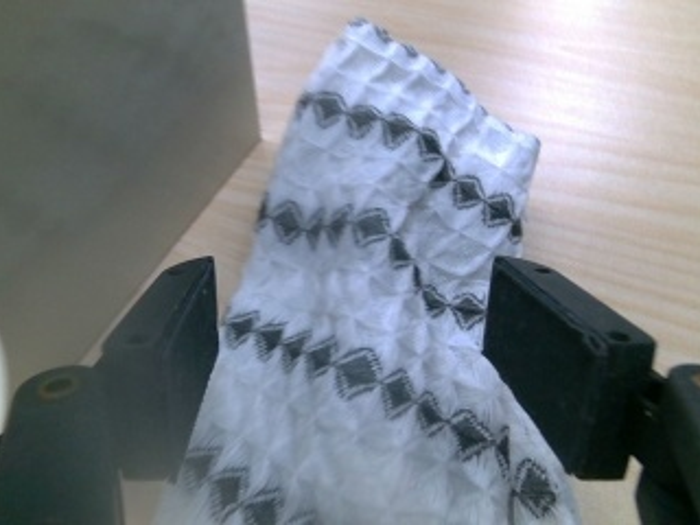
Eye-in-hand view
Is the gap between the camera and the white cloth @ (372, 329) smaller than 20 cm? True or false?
True.
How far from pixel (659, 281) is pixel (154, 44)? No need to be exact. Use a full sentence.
As the crow flies, pixel (154, 44) to pixel (659, 281) is 17 cm.
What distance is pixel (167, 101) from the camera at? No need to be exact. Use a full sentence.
Relative to the camera, pixel (167, 101) sits at a depth of 13 cm.
